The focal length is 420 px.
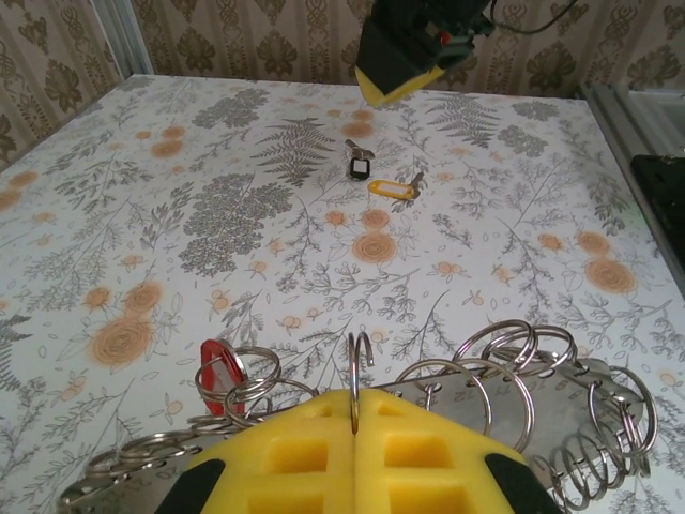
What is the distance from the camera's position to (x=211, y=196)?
44.4 centimetres

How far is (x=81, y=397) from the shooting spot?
284mm

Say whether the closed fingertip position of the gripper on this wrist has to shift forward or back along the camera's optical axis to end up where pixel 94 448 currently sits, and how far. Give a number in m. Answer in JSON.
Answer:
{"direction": "forward", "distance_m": 0.166}

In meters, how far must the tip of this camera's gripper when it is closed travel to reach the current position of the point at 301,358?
0.216

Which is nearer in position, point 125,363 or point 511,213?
point 125,363

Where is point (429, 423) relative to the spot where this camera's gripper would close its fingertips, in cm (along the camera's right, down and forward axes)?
(1.3, -0.5, -2.0)

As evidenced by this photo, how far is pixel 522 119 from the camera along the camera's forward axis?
0.549m

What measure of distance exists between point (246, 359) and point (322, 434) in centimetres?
24.5

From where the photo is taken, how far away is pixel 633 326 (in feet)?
1.038

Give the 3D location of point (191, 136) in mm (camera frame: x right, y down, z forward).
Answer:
(-200, -156, 535)

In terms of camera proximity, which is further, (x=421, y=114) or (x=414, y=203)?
(x=421, y=114)

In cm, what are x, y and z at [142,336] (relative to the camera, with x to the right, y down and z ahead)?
(-15.7, 6.1, 31.9)

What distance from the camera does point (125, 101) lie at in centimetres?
61.4

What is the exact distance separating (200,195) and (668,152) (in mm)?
538

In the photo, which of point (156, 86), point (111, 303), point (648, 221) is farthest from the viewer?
point (156, 86)

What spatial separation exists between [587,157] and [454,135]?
15.5 centimetres

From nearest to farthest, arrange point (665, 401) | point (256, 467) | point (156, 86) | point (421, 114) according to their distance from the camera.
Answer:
point (256, 467)
point (665, 401)
point (421, 114)
point (156, 86)

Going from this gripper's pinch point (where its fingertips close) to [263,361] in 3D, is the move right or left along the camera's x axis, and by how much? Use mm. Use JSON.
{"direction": "left", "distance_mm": 61}

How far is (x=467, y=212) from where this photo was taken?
16.40 inches

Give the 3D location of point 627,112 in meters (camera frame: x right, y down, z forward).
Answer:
(0.379, -0.195, 0.555)

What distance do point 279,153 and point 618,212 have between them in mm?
370

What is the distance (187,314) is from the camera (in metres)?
0.333

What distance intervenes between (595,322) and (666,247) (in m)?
0.127

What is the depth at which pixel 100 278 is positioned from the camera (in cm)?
36.2

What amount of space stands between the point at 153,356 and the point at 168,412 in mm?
50

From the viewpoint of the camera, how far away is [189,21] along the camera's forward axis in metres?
0.667
